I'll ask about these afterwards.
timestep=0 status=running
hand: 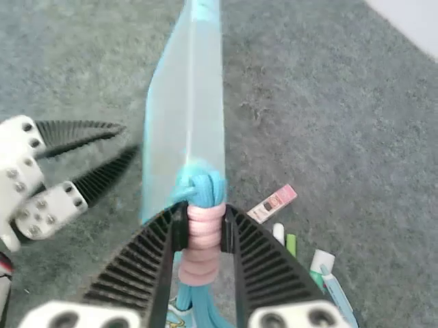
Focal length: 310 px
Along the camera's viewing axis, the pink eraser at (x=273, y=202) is 32.0cm out.
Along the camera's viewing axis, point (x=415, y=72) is 40.9cm out.
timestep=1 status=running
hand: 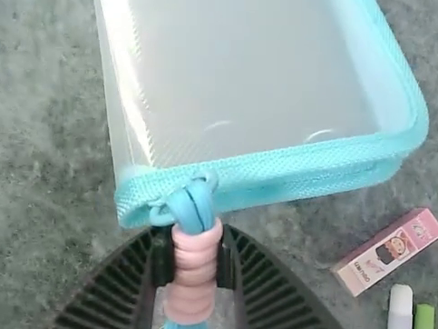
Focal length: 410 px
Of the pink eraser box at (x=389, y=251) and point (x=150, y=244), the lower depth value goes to point (x=150, y=244).
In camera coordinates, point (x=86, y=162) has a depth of 22.2cm.
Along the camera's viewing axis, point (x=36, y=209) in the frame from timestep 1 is 21.9cm out.
